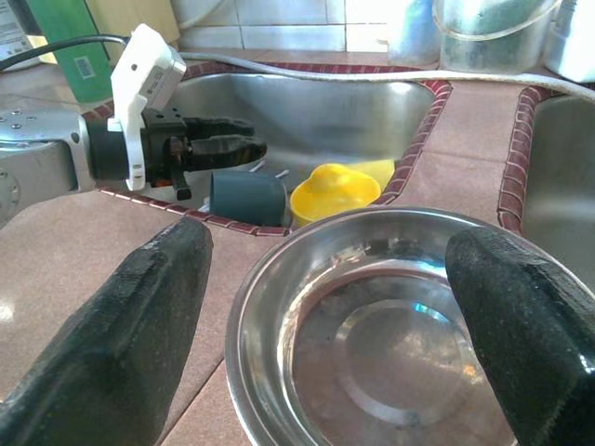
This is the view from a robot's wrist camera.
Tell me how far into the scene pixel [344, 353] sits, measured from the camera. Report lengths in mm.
about 175 mm
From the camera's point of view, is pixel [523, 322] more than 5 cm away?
yes
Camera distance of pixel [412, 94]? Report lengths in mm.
about 452 mm
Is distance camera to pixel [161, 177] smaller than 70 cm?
yes
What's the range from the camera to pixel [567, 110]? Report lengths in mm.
about 383 mm
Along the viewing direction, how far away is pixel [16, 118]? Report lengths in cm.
about 24.3 cm
